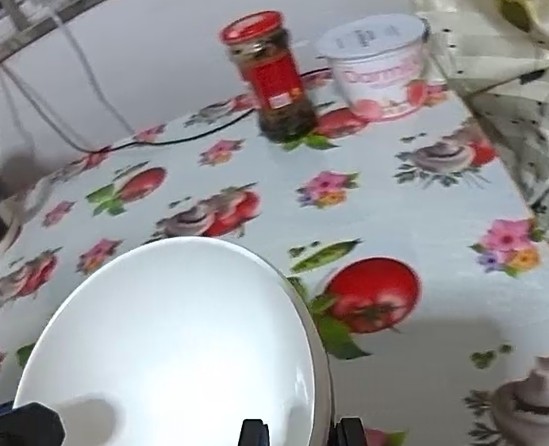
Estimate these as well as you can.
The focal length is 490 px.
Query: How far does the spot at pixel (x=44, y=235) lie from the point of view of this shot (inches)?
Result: 23.0 inches.
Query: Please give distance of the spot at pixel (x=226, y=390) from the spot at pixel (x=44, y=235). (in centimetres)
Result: 51.9 centimetres.
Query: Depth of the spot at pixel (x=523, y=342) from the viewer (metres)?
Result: 0.253 metres.
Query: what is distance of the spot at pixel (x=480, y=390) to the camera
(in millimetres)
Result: 242 millimetres.
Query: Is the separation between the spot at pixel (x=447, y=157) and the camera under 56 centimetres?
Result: Yes.
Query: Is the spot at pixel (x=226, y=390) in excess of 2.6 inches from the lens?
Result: Yes.
